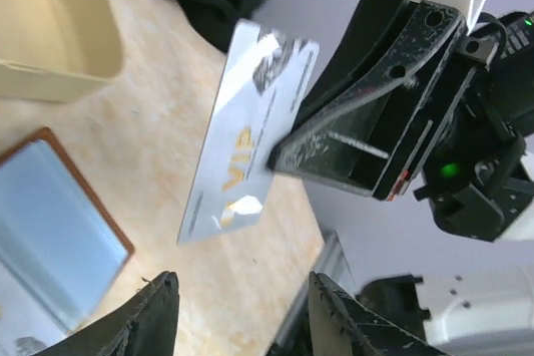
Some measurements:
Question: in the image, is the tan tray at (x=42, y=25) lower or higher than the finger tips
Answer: higher

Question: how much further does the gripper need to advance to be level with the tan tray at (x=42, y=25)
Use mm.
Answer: 219 mm

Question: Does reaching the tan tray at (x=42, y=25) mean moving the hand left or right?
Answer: left

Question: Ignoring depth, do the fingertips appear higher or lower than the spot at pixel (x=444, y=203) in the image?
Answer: lower

